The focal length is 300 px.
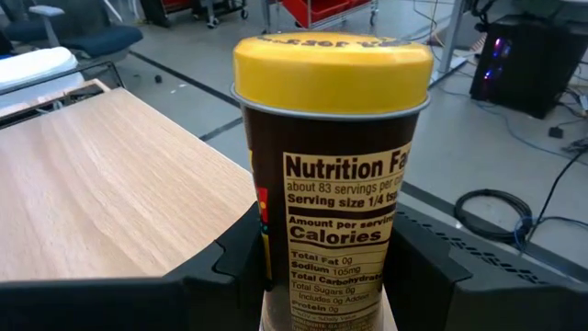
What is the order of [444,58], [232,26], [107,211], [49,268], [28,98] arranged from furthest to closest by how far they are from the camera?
[232,26], [444,58], [28,98], [107,211], [49,268]

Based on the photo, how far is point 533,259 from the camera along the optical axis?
3.648 feet

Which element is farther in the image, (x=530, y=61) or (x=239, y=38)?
(x=239, y=38)

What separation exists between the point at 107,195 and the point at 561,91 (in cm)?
233.8

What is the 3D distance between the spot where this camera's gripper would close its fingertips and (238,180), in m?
0.11

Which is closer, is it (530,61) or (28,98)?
(28,98)

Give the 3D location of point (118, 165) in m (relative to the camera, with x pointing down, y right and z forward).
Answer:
(-0.002, -0.138, 0.230)

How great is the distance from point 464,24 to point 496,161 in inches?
53.55

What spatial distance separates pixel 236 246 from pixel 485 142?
1954 mm

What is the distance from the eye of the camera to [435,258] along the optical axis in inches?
2.69

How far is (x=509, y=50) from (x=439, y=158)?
0.89m

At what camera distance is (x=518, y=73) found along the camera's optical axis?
1.83 m

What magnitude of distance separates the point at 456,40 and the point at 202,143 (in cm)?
255.5

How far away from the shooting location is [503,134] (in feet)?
5.64

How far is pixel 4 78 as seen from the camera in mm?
1285

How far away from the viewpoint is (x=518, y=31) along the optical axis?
1753 millimetres

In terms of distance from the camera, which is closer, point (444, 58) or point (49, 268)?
point (49, 268)

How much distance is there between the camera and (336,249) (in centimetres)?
7.4

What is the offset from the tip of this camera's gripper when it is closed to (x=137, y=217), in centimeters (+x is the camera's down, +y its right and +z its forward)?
(1.3, -10.9, 7.5)

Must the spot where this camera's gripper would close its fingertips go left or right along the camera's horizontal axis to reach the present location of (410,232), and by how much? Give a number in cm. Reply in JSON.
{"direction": "right", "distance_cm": 2.1}

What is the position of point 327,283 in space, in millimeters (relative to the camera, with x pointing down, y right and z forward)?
(31, 9, 79)

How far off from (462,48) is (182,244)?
286.4 cm

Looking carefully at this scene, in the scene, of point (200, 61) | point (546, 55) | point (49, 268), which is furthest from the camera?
point (200, 61)

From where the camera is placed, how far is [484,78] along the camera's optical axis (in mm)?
1962

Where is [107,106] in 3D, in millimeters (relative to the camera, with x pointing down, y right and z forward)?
(-65, -199, 313)

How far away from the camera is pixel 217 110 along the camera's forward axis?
2.20 m

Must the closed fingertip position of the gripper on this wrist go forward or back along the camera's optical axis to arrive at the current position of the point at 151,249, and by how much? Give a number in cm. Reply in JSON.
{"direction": "forward", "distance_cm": 5.6}
